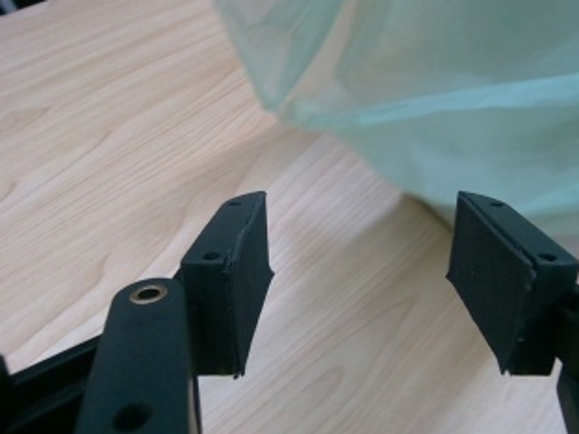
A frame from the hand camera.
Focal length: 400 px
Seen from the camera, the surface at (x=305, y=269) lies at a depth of 8.3 in.
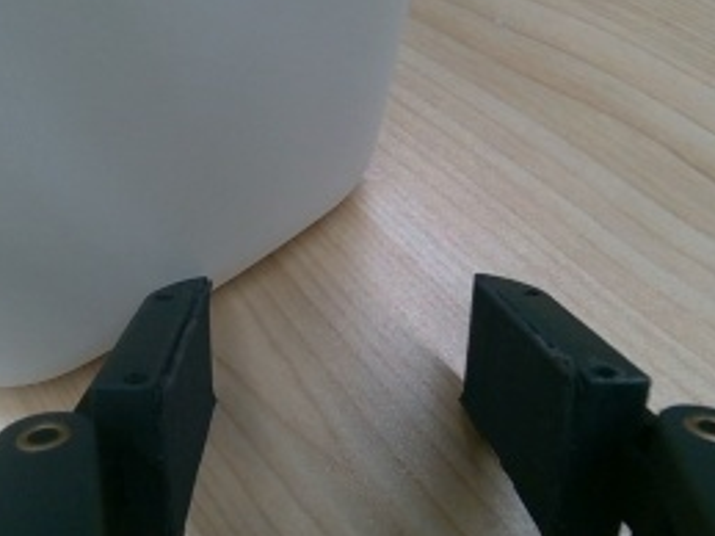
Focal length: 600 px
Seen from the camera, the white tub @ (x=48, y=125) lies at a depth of 2.3 in.
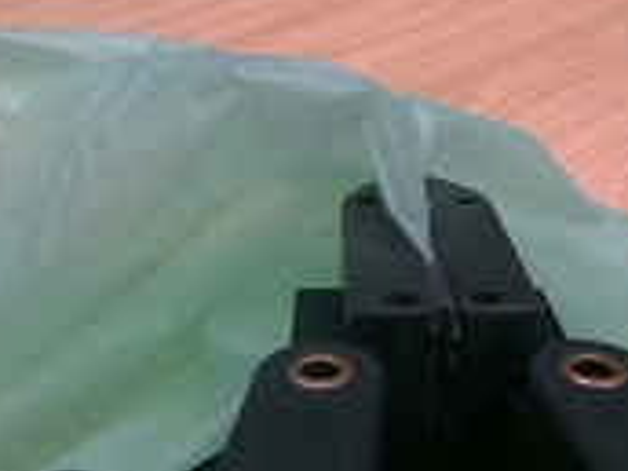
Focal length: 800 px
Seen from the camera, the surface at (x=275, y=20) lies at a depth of 15.8 in.
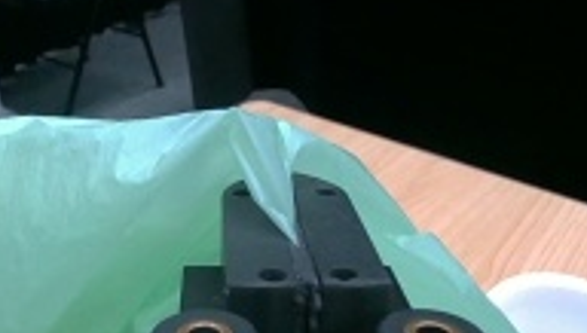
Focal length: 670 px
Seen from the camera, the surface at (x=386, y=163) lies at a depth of 27.3 in.
